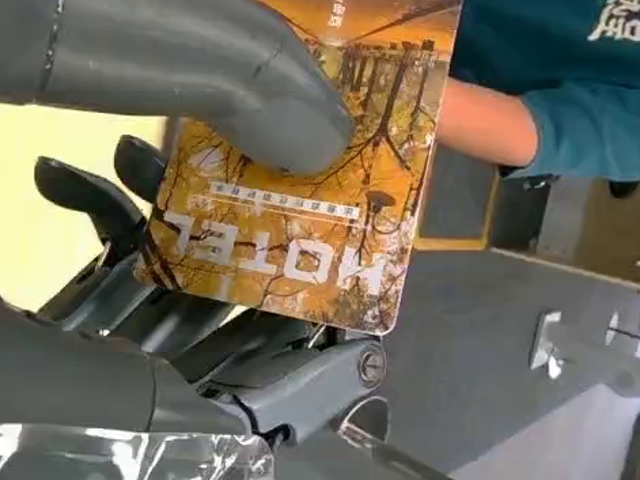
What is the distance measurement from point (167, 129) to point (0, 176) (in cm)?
11.3

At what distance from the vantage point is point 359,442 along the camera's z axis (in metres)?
2.02

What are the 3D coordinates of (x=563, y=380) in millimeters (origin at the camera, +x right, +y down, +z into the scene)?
(1612, 927, 3854)

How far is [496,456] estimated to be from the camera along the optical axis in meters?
3.24

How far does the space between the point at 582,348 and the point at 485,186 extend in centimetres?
136.2

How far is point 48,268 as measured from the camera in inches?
14.62

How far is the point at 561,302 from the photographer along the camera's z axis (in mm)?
3504

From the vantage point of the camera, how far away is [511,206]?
8.798ft

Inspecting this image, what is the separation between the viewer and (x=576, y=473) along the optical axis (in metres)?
4.49

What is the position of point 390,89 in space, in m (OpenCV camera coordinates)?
(0.014, -0.031, 0.120)

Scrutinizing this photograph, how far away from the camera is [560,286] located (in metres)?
3.45

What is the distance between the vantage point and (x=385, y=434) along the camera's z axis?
2.23 meters

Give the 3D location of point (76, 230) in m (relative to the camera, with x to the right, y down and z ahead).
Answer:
(-0.155, -0.006, 0.379)

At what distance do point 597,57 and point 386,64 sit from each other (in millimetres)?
651

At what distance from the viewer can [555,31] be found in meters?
0.68

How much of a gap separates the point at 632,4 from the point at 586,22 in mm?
51

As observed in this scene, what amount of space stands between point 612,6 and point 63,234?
2.041ft

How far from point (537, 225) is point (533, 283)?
0.34 metres
